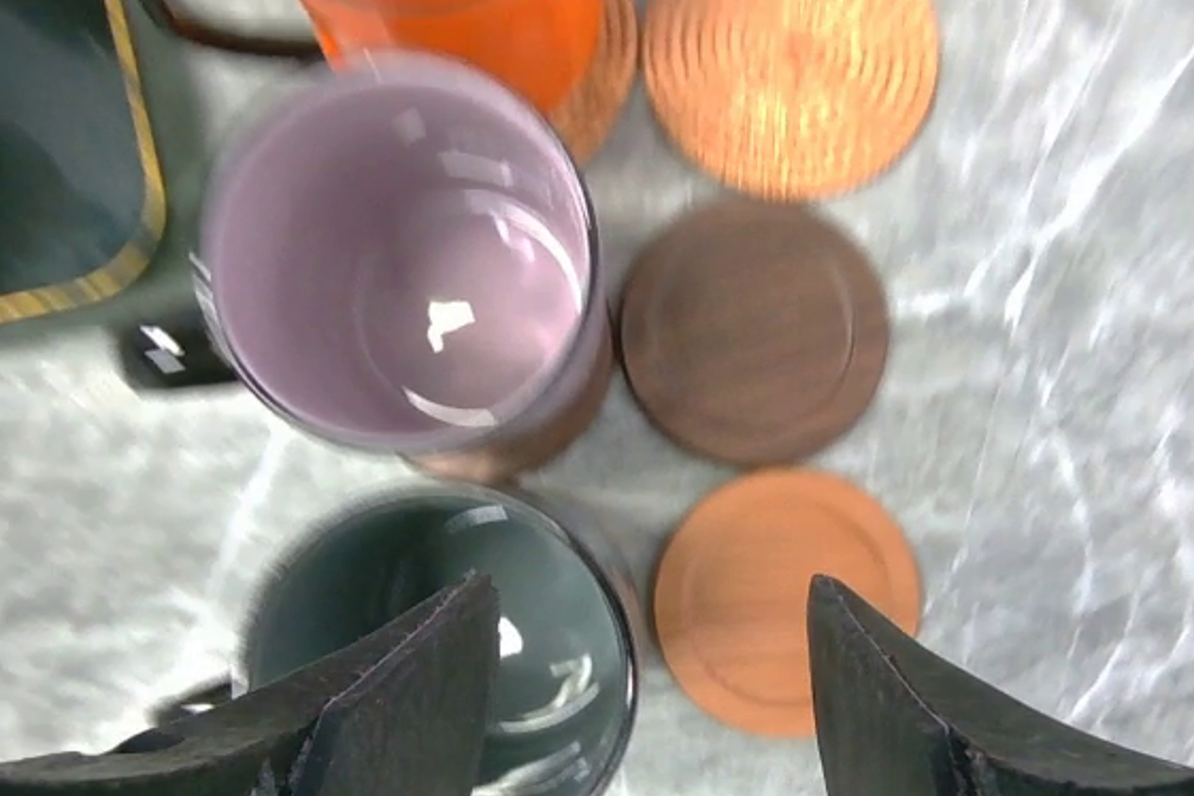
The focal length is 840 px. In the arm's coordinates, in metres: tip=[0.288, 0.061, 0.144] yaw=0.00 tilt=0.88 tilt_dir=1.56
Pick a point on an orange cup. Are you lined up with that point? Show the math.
Orange cup: at (528, 37)
Spot straight below the gripper: (661, 547)
Offset right in the picture ≈ -0.034 m
Offset up in the picture ≈ 0.138 m
Picture right, in the arm's axes = (cos(yaw), sin(yaw)) = (cos(0.00), sin(0.00)) = (1.000, 0.000)
Picture up, in the arm's axes = (-sin(yaw), cos(yaw)) = (0.000, 1.000)
Move = offset right * picture right + offset up * picture up = -0.034 * (1.000, 0.000) + 0.138 * (0.000, 1.000) = (-0.034, 0.138) m
New position = tip + move = (0.288, 0.061) + (-0.034, 0.138) = (0.254, 0.199) m
Length of the move = sqrt((-0.034)^2 + 0.138^2) = 0.142 m
Lined up (within 0.02 m)? 0.142 >= 0.02, so no
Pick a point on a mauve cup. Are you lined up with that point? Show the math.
Mauve cup: at (401, 284)
Spot straight below the gripper: (661, 547)
Offset right in the picture ≈ -0.082 m
Offset up in the picture ≈ 0.085 m
Picture right, in the arm's axes = (cos(yaw), sin(yaw)) = (cos(0.00), sin(0.00)) = (1.000, 0.000)
Picture up, in the arm's axes = (-sin(yaw), cos(yaw)) = (0.000, 1.000)
Move = offset right * picture right + offset up * picture up = -0.082 * (1.000, 0.000) + 0.085 * (0.000, 1.000) = (-0.082, 0.085) m
New position = tip + move = (0.288, 0.061) + (-0.082, 0.085) = (0.206, 0.146) m
Length of the move = sqrt((-0.082)^2 + 0.085^2) = 0.118 m
Lined up (within 0.02 m)? 0.118 >= 0.02, so no
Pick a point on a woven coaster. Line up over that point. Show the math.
Woven coaster: at (794, 90)
Spot straight below the gripper: (661, 547)
Offset right in the picture ≈ 0.044 m
Offset up in the picture ≈ 0.152 m
Picture right, in the arm's axes = (cos(yaw), sin(yaw)) = (cos(0.00), sin(0.00)) = (1.000, 0.000)
Picture up, in the arm's axes = (-sin(yaw), cos(yaw)) = (0.000, 1.000)
Move = offset right * picture right + offset up * picture up = 0.044 * (1.000, 0.000) + 0.152 * (0.000, 1.000) = (0.044, 0.152) m
New position = tip + move = (0.288, 0.061) + (0.044, 0.152) = (0.332, 0.213) m
Length of the move = sqrt(0.044^2 + 0.152^2) = 0.158 m
Lined up already (within 0.02 m)? 0.158 >= 0.02, so no
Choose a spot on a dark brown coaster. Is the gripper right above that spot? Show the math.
Dark brown coaster: at (756, 326)
Spot straight below the gripper: (661, 547)
Offset right in the picture ≈ 0.031 m
Offset up in the picture ≈ 0.074 m
Picture right, in the arm's axes = (cos(yaw), sin(yaw)) = (cos(0.00), sin(0.00)) = (1.000, 0.000)
Picture up, in the arm's axes = (-sin(yaw), cos(yaw)) = (0.000, 1.000)
Move = offset right * picture right + offset up * picture up = 0.031 * (1.000, 0.000) + 0.074 * (0.000, 1.000) = (0.031, 0.074) m
New position = tip + move = (0.288, 0.061) + (0.031, 0.074) = (0.319, 0.135) m
Length of the move = sqrt(0.031^2 + 0.074^2) = 0.080 m
Lined up (within 0.02 m)? 0.080 >= 0.02, so no
